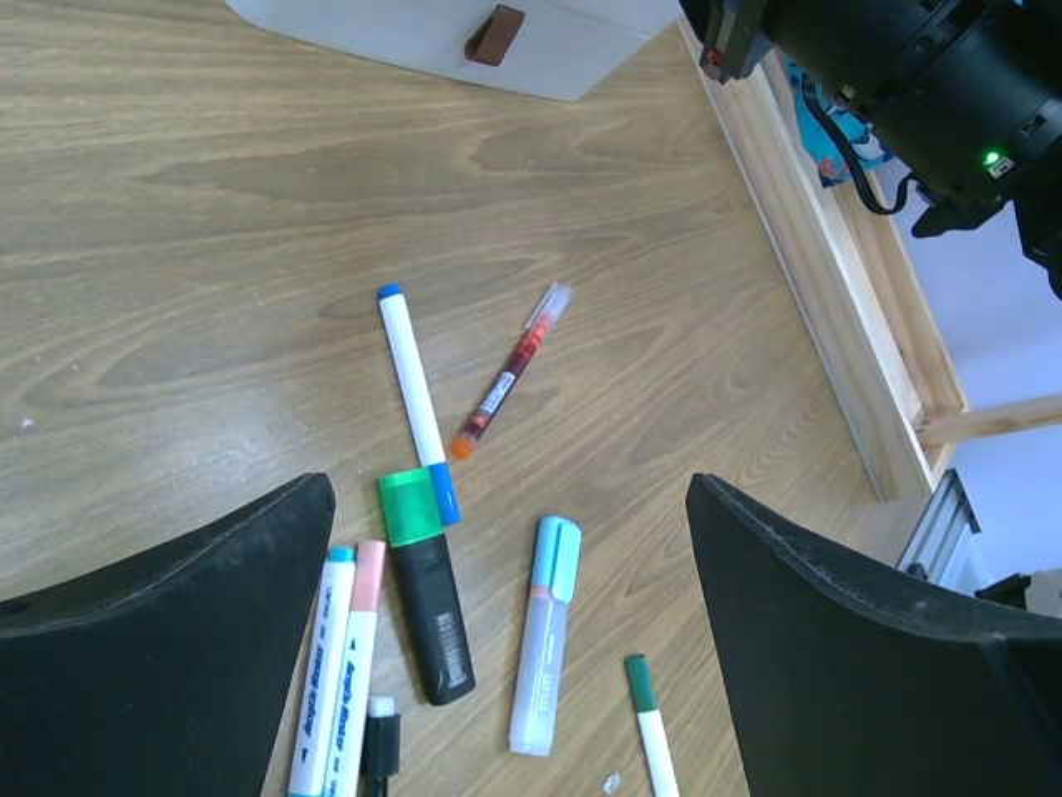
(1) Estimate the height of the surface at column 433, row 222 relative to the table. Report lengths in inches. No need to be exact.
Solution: Its height is 0 inches.
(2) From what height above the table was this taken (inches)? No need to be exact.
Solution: The camera is at 11 inches.
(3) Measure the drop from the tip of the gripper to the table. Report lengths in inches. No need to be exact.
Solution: The tips are 6 inches up.
